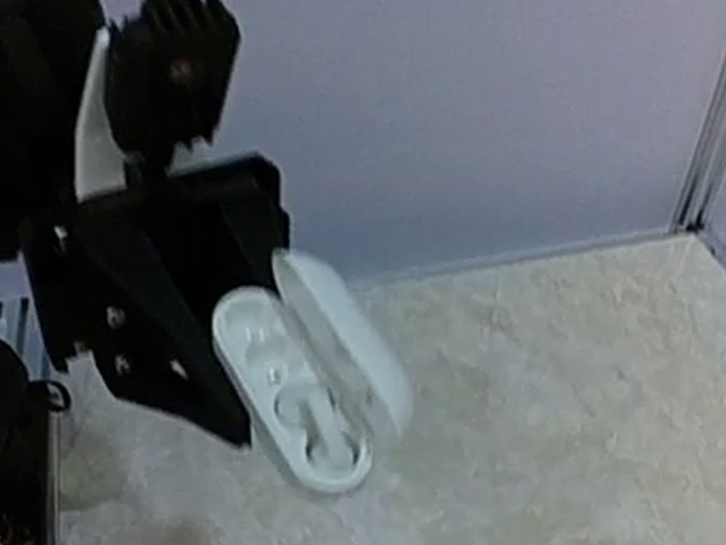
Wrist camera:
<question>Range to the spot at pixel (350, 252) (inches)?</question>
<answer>Approximately 30 inches.</answer>
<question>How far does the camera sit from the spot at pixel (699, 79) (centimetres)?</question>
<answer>The spot at pixel (699, 79) sits about 71 centimetres away.</answer>
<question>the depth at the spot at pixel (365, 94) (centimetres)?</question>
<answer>64 centimetres or so.</answer>
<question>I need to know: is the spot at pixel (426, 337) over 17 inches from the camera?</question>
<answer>Yes.</answer>
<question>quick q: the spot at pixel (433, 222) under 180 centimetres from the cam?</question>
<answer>Yes.</answer>
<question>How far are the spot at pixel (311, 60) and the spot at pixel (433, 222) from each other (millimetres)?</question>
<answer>About 231 millimetres apart.</answer>
